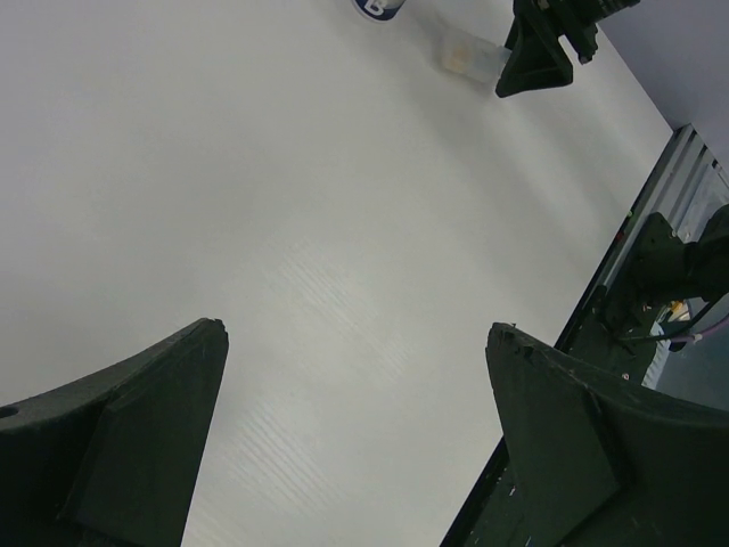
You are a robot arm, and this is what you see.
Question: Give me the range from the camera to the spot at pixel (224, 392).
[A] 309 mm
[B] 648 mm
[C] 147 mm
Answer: A

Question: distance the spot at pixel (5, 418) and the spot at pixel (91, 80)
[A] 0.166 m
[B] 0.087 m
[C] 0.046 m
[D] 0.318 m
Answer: D

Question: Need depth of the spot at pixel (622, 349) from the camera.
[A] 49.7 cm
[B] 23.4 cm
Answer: A

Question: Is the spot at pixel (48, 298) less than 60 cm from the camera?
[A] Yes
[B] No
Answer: A

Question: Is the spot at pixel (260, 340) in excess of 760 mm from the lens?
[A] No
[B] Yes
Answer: A

